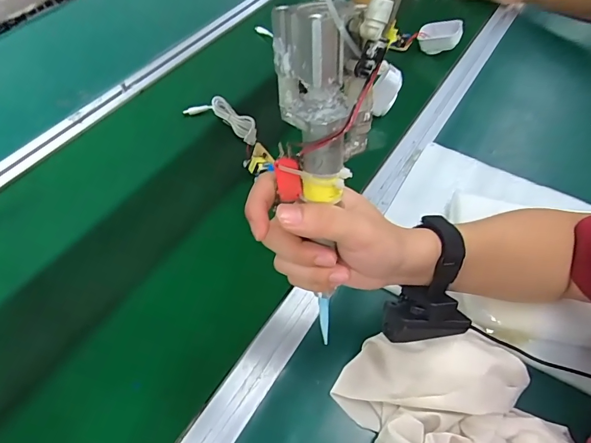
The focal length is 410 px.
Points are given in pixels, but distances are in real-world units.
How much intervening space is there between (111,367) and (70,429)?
0.226ft

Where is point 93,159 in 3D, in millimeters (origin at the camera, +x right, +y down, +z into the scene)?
(-398, -122, 806)

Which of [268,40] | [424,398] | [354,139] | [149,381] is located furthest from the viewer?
[268,40]

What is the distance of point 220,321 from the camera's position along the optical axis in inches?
19.95

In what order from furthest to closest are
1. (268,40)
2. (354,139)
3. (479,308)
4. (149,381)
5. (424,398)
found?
1. (268,40)
2. (149,381)
3. (479,308)
4. (424,398)
5. (354,139)

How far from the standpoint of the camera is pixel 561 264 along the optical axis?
38.2cm

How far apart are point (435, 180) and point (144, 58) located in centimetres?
85.0

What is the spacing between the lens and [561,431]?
376 mm

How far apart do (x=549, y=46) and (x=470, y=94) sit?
0.31 m

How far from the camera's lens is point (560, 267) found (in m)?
0.38

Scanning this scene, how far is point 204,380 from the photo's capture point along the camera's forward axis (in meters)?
0.49

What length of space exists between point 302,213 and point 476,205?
34.2cm

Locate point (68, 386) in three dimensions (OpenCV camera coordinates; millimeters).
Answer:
(-245, 177, 441)

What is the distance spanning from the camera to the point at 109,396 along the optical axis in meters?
0.46

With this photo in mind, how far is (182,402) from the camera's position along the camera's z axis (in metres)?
0.48

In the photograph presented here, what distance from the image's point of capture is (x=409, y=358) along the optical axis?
38.0 cm

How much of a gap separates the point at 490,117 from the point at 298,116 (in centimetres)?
52.5

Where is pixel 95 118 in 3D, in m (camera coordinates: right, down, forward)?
(-0.317, -0.164, 0.651)

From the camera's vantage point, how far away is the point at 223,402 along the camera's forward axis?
38.8cm

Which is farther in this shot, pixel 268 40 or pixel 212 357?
pixel 268 40

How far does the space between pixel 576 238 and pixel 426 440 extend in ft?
0.76

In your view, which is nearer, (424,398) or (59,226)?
(424,398)
